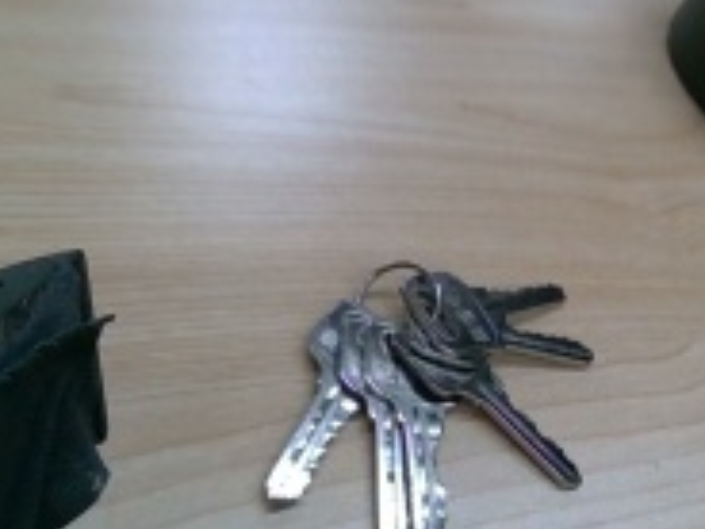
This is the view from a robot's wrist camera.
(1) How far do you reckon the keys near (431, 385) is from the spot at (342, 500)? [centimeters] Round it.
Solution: 3cm
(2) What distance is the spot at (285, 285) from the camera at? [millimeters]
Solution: 193mm
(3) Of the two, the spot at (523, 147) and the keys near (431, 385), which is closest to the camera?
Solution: the keys near (431, 385)
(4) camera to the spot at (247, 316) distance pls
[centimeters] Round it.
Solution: 18cm
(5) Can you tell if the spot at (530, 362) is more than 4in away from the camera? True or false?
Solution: true
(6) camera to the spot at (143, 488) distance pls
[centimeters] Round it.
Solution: 15cm
